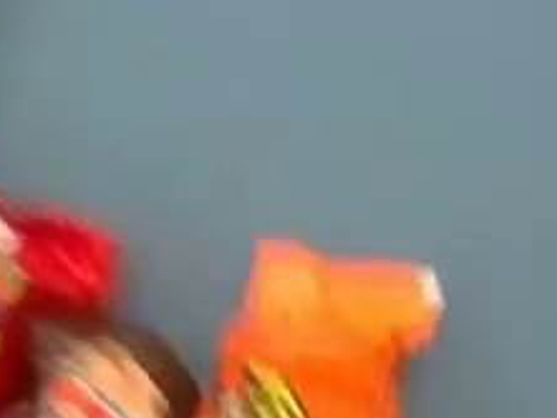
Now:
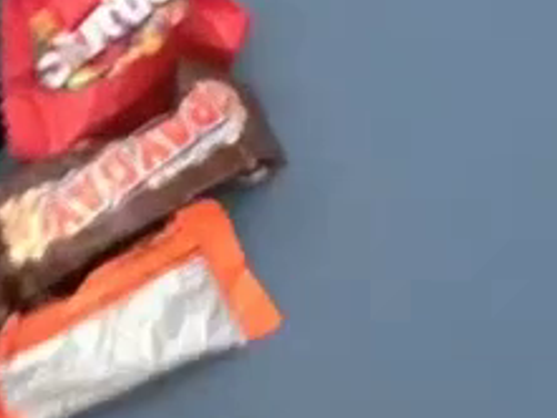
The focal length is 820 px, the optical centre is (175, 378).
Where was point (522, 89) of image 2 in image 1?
[535, 216]
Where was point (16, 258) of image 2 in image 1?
out of view
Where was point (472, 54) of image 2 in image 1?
[445, 183]
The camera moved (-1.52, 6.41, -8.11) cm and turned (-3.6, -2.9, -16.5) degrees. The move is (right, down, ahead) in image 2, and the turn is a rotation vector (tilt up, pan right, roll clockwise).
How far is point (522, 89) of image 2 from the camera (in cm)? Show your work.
Match in image 1: (535, 216)
Lens distortion: small
With the camera's turn undone = (535, 216) rotated by (3.6, 2.9, 16.5) degrees = (630, 277)
Disparity in y = 277 - 89 = 188 px
Pixels from centre = 277 - 378 = -101 px
Depth = (focal length * move down - pixels from centre * move ahead) / disparity = (820 * 6.41 - (-101) * (-8.11)) / 188 = (5256.2 - 819.11) / 188 = 4437.09 / 188 = 23.6 cm
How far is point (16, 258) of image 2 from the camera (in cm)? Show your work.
Match in image 1: out of view, so can't triangulate
Depth ≈ 21.5 cm
